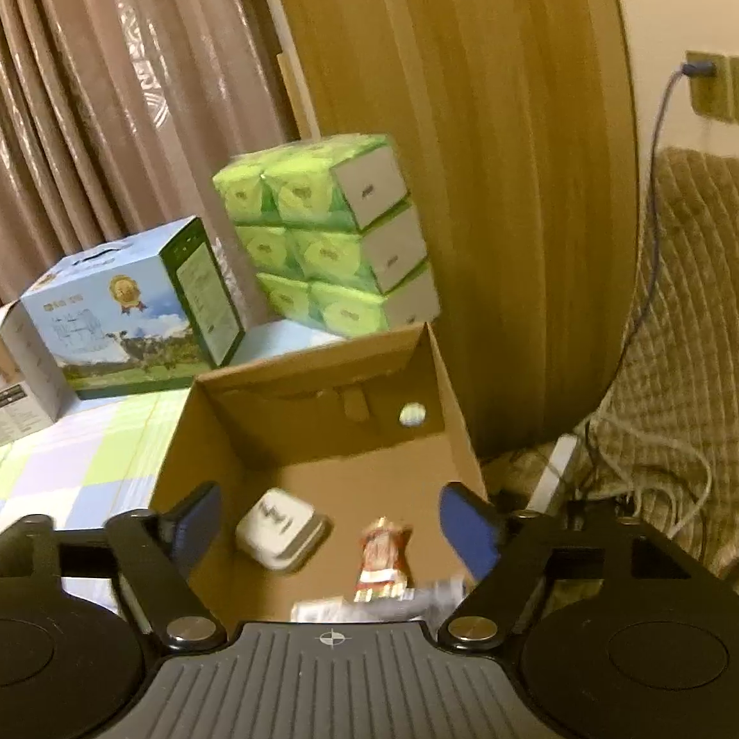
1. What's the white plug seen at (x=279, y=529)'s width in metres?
0.066m, roughly.
